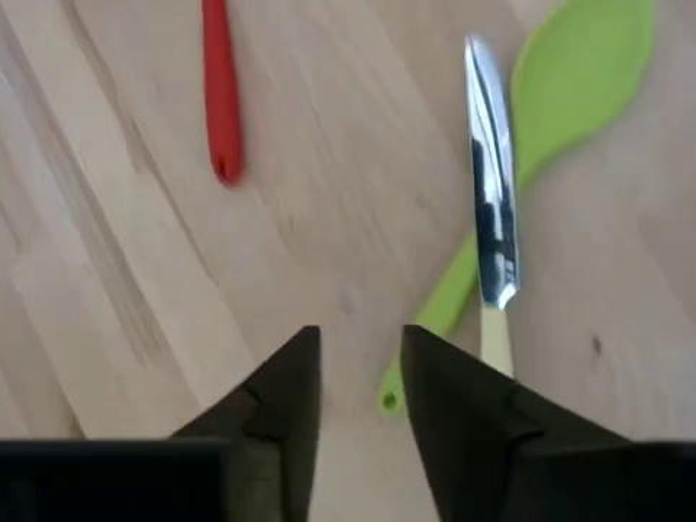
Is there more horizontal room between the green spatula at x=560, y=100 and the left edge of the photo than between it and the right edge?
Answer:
Yes.
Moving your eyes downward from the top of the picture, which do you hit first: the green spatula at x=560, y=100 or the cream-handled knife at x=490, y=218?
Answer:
The green spatula.
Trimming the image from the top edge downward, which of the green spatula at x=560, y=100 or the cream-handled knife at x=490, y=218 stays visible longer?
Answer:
The cream-handled knife.
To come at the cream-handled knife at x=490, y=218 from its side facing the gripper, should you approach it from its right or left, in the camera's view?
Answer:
Left.
